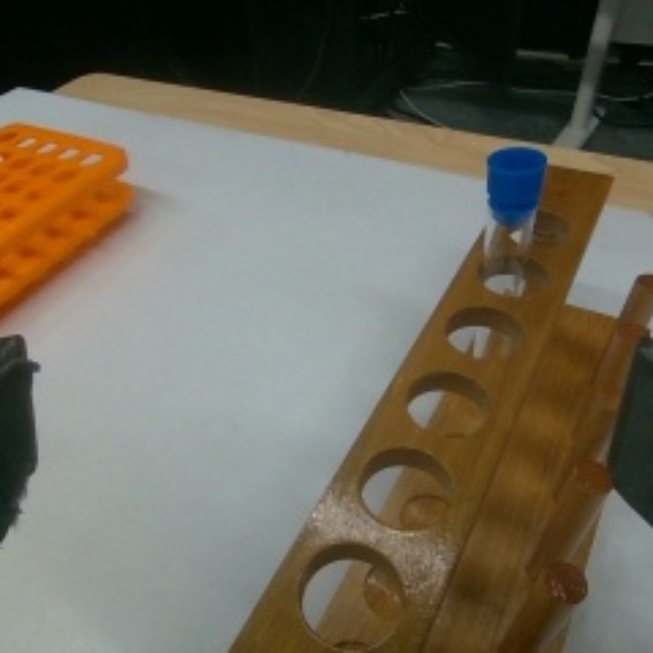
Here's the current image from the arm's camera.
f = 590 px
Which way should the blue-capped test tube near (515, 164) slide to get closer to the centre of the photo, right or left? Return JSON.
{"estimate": "left"}
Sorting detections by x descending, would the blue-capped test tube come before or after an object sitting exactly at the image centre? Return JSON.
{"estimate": "before"}
